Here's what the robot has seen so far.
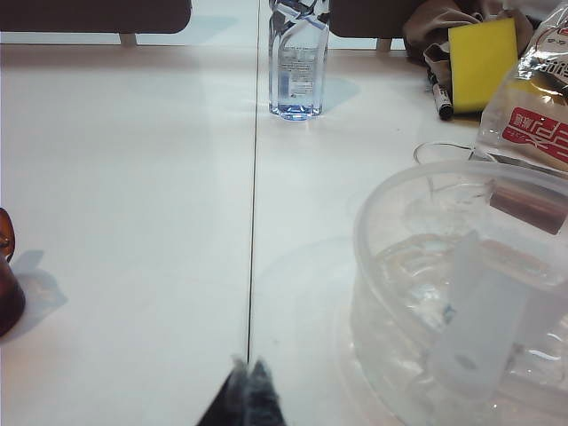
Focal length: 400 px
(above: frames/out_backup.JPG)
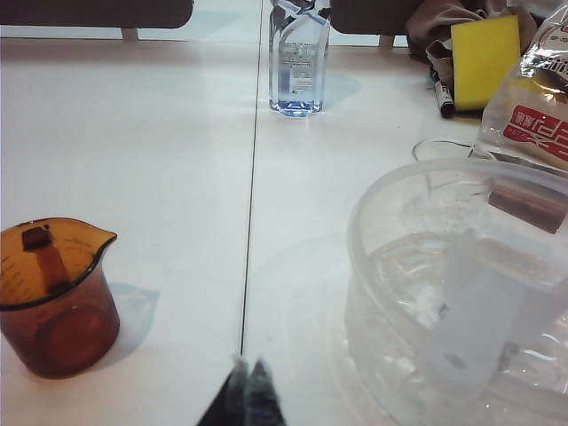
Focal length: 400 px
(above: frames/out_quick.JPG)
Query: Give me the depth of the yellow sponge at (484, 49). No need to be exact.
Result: Roughly 18 inches
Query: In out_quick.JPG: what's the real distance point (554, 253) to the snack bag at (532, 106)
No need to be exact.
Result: Roughly 6 inches
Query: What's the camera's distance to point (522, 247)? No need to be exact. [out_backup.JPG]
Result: Roughly 10 inches
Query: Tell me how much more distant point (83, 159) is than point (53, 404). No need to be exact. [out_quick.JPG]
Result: Roughly 7 inches
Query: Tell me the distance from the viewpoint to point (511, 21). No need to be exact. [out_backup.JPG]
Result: Roughly 18 inches
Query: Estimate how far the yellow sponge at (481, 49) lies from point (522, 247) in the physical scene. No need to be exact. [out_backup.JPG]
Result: Roughly 11 inches
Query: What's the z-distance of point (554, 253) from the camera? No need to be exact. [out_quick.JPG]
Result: Roughly 10 inches
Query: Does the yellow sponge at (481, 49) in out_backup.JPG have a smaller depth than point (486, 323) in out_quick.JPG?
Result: No
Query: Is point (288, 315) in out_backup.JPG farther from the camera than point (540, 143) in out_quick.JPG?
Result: No
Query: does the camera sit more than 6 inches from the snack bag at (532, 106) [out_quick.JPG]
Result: Yes
